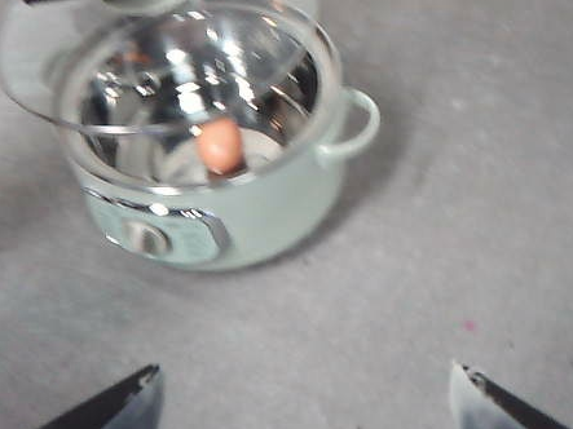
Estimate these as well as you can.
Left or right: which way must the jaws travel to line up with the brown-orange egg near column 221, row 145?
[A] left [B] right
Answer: A
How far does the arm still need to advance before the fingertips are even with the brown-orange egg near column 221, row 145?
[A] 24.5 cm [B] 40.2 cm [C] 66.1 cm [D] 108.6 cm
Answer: B
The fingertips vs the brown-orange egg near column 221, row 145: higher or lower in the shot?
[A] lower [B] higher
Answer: A
